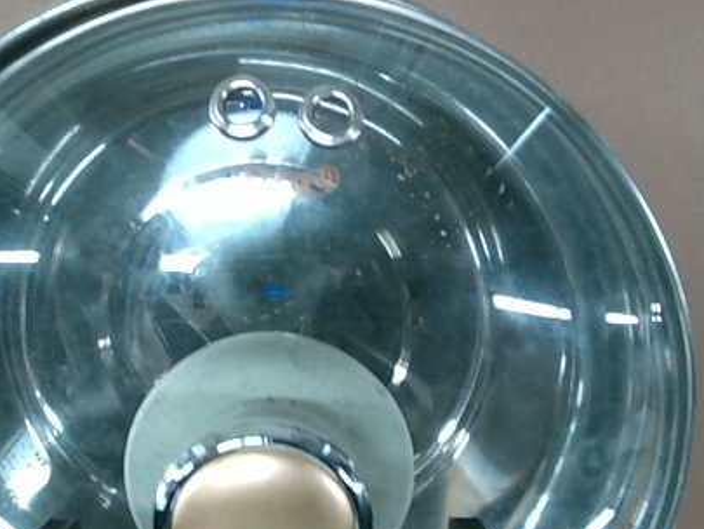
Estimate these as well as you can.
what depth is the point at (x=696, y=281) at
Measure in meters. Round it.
0.35 meters
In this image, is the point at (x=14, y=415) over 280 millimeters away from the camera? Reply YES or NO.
NO
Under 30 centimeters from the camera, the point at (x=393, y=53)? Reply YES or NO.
YES
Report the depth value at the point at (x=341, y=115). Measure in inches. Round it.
8 inches
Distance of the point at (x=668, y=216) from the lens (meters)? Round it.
0.35 meters
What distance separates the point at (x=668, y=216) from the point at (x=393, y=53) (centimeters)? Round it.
21 centimeters
